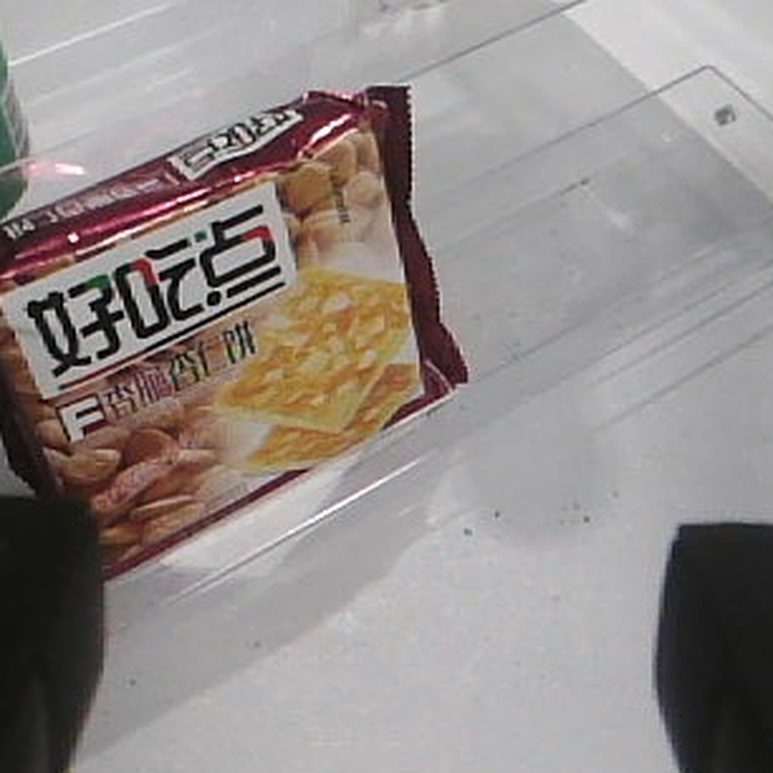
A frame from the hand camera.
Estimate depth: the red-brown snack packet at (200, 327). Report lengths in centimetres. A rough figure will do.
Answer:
35 centimetres
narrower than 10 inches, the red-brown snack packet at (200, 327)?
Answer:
yep
